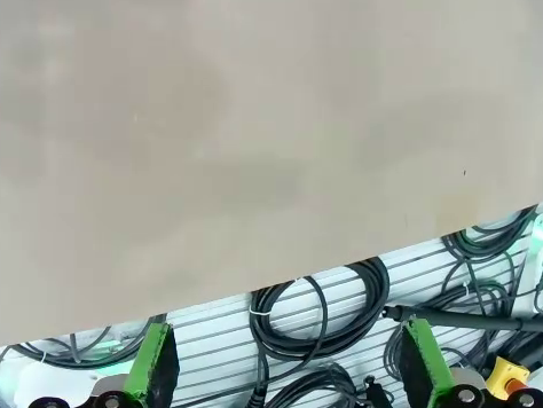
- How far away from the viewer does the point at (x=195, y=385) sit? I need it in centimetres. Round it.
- ~54 cm
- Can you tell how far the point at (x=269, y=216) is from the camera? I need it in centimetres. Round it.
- ~26 cm
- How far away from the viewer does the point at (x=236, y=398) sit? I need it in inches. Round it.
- ~22 in
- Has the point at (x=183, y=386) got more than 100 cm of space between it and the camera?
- nope
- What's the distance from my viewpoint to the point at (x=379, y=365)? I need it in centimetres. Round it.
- ~61 cm
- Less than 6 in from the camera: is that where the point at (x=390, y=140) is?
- nope
